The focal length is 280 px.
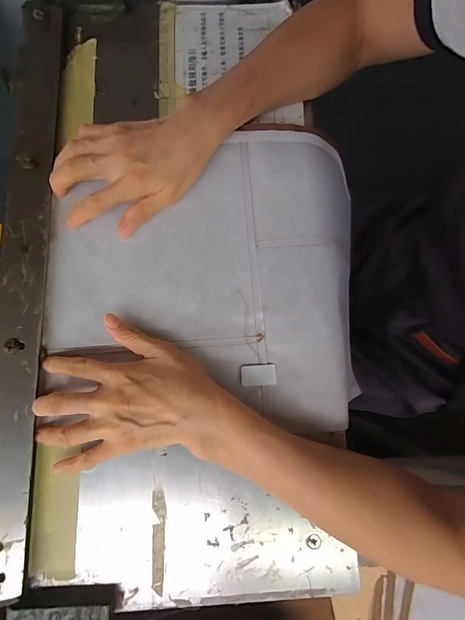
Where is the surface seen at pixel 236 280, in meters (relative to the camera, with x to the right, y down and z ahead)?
(0.004, -0.030, 0.286)

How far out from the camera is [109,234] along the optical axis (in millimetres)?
288

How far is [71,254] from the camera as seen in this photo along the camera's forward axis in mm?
284

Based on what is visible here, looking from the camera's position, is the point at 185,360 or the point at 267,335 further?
the point at 267,335

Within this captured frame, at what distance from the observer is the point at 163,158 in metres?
0.26

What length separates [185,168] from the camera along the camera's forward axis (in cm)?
27.1

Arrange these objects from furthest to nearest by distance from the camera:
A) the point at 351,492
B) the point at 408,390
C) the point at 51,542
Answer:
the point at 408,390 > the point at 51,542 > the point at 351,492

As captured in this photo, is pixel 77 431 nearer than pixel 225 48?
Yes

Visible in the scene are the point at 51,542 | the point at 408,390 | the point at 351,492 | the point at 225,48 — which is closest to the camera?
the point at 351,492

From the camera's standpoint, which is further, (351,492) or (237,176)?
(237,176)

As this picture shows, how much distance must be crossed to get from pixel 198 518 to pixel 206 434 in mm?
95

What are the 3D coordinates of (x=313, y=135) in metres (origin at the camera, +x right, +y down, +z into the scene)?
(0.092, -0.199, 0.323)

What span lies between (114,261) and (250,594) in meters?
0.32

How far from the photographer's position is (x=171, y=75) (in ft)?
1.09

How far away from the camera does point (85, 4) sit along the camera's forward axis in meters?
0.34

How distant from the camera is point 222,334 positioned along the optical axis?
0.904ft

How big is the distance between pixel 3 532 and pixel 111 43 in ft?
1.70

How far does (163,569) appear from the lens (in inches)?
9.50

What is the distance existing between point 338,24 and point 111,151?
260 millimetres

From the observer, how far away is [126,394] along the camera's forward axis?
0.23 m

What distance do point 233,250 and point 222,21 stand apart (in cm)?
29.6

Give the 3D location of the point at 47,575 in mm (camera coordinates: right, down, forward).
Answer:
(-156, 223, 238)

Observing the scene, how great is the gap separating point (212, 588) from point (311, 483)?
0.433 ft
